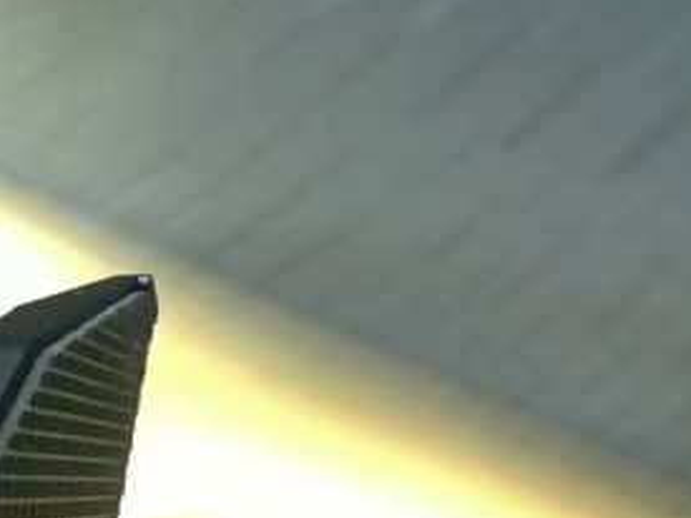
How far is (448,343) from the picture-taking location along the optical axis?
267 millimetres

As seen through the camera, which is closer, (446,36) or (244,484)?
(446,36)

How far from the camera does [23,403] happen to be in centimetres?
7.3

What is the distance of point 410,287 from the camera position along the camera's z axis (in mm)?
262

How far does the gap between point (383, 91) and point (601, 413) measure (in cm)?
10.0

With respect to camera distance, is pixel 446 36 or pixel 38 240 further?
pixel 38 240

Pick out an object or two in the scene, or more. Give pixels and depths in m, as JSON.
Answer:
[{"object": "pegboard", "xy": [601, 114], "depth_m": 0.193}]

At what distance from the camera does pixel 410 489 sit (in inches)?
11.76

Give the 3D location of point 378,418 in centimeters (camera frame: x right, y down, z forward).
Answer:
(1.0, 4.8, 30.4)

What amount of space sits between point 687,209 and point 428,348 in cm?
9.6

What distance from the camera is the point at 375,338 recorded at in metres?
0.284

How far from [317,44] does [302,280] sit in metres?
0.085

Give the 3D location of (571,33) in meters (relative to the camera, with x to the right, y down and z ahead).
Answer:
(0.043, -0.042, 0.184)

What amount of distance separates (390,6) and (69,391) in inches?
5.53

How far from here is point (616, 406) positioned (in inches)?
9.74

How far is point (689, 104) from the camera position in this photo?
0.181 metres

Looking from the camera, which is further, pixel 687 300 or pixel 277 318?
pixel 277 318

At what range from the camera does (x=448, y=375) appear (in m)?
0.277
